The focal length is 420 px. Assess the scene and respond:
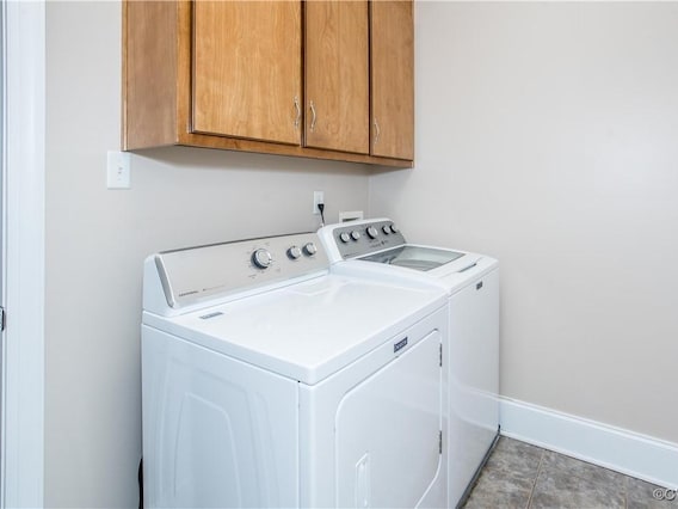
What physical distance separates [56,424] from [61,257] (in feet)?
1.57

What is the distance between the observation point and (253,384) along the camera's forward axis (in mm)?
916

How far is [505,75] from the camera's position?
6.62 feet

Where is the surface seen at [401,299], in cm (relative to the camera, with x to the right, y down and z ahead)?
(20, 14, 133)

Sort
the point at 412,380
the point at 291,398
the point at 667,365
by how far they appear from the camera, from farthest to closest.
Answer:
the point at 667,365 > the point at 412,380 > the point at 291,398

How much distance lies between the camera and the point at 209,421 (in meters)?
1.04

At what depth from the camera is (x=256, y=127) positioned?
1.31 metres

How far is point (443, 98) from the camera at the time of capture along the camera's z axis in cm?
220

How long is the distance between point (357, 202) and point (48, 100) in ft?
5.07

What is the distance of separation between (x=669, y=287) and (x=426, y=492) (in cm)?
131

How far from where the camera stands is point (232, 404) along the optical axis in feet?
3.19

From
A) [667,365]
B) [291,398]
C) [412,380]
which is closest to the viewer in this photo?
[291,398]

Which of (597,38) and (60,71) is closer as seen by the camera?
(60,71)

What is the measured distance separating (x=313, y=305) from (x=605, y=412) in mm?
1527

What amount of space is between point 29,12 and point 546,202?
200 cm

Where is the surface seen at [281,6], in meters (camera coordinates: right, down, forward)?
(-0.19, -0.81, 1.40)

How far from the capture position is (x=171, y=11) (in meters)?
1.12

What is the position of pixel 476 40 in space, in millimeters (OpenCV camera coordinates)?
(681, -1057, 2082)

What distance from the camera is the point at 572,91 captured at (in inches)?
73.4

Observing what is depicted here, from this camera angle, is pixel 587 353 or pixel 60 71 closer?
pixel 60 71

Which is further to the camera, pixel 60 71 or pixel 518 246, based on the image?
pixel 518 246

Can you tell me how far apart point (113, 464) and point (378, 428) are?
906 mm

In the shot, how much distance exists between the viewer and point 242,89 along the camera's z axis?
4.15 ft
